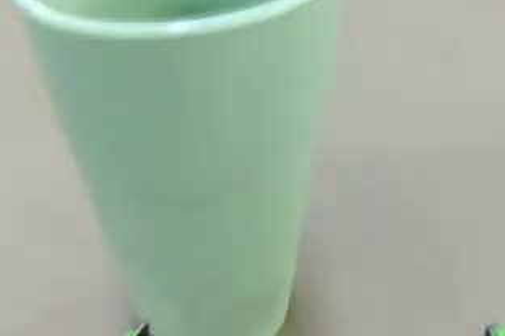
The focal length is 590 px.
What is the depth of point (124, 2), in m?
0.183
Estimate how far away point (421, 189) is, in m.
0.310
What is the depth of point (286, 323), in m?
0.248
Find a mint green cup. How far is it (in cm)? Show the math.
Position in the image: (185, 189)
Opposite edges: (80, 167), (330, 73)
Size in pixels = sqrt((330 - 80)^2 + (167 - 73)^2) = 267 px
True size ≈ 7.5 cm
Distance from the camera = focal length * true size / size in pixels = 590 * 7.5 / 267 = 16.6 cm
